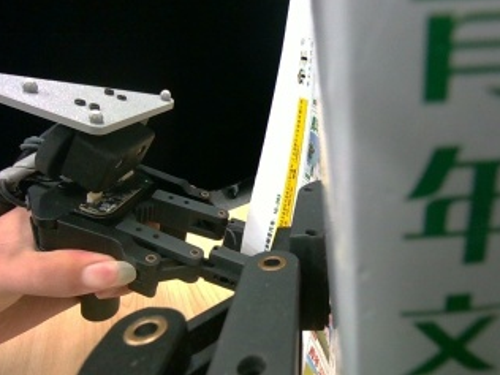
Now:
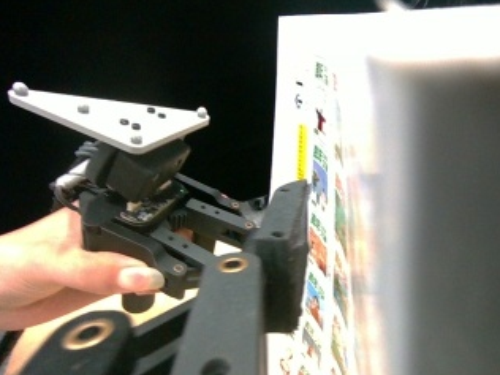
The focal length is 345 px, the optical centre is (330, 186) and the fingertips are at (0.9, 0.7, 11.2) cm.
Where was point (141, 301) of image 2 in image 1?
[106, 304]
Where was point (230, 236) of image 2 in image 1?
[201, 226]
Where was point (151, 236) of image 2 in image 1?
[116, 228]
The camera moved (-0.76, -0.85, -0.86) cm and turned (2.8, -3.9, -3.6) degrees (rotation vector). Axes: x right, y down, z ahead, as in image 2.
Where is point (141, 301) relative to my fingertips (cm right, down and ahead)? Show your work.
Same point in image 1: (106, 304)
Lens distortion: too large to triangulate
Depth ≈ 25.2 cm
Right of the camera ≈ -14.0 cm
Down from the camera ≈ 8.5 cm
Offset = (right, down, depth) − fingertips = (-14.0, 8.5, 25.2) − (0.9, 0.7, 11.2) = (-14.9, 7.8, 14.0) cm
Is that point where the fingertips would close? no
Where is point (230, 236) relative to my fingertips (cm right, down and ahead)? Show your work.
Same point in image 1: (201, 226)
Lens distortion: small
Corrected for the turn = (201, 226) rotated by (-2.8, 3.9, 3.6) degrees = (224, 235)
Disparity in x = 224 − 230 = -6 px, too small to triangulate
Depth ≈ 24.0 cm
Right of the camera = (x − centre x) × depth / focal length = (230 − 330) × 24.0 / 345 = -7.0 cm
Down from the camera = (y − centre y) × depth / focal length = (236 − 186) × 24.0 / 345 = 3.5 cm
Offset = (right, down, depth) − fingertips = (-7.0, 3.5, 24.0) − (0.9, 0.7, 11.2) = (-7.9, 2.8, 12.8) cm
Is that point where the fingertips would close? no
